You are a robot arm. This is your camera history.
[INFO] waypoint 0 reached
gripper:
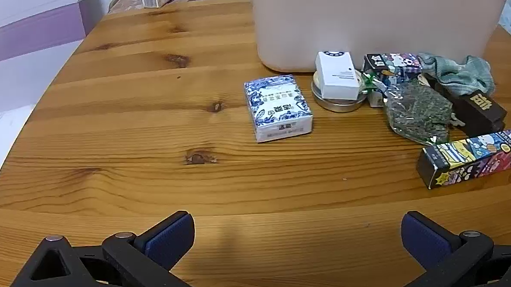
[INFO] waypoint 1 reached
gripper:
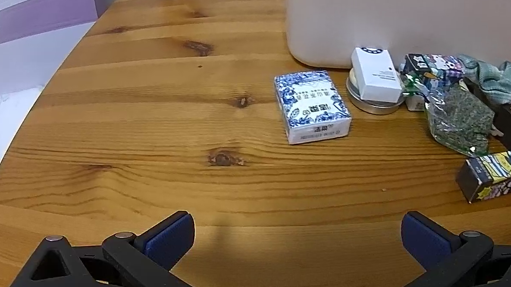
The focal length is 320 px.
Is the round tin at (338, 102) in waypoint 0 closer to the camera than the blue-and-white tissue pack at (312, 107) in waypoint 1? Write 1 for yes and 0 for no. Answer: 0
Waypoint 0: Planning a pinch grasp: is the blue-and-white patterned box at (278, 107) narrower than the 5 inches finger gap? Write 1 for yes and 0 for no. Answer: 1
